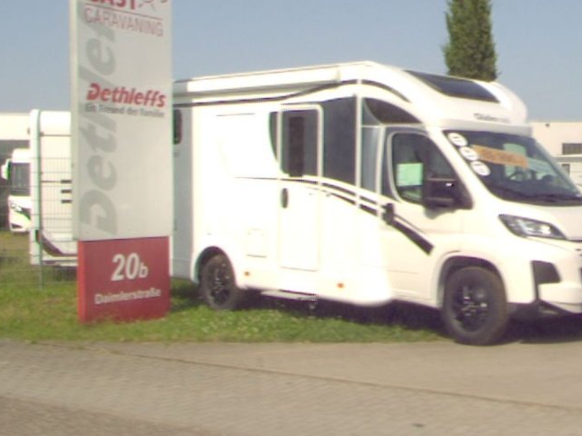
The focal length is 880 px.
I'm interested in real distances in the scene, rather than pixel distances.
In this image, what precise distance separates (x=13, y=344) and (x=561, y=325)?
5573 millimetres

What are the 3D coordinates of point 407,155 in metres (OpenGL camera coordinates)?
(1.28, 0.66, -9.53)

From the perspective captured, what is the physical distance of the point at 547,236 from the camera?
8039 mm

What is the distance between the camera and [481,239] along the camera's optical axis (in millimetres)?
8194

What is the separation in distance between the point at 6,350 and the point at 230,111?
11.9ft

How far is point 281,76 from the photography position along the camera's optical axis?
32.7 feet

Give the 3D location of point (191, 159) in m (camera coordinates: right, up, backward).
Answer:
(-1.20, 0.70, -11.44)

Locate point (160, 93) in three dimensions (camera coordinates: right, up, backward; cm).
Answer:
(-148, 142, -1083)

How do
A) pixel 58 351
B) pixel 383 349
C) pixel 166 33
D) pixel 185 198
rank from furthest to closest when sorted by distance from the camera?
pixel 185 198 → pixel 166 33 → pixel 58 351 → pixel 383 349

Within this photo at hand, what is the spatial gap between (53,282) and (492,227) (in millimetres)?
8606

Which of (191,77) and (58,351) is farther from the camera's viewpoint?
(191,77)

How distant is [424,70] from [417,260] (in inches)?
86.8

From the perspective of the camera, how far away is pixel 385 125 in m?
9.15

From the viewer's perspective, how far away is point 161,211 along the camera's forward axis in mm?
10865

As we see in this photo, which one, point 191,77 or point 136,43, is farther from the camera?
point 191,77

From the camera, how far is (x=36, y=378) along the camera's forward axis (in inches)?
301

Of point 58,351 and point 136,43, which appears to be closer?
point 58,351

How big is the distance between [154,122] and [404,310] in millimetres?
3657

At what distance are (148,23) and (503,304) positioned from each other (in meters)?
5.33

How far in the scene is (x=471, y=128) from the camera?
8.93 meters

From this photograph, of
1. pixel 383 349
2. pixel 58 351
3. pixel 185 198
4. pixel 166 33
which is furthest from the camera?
pixel 185 198

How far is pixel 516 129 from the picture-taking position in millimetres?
9445

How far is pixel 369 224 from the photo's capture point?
361 inches
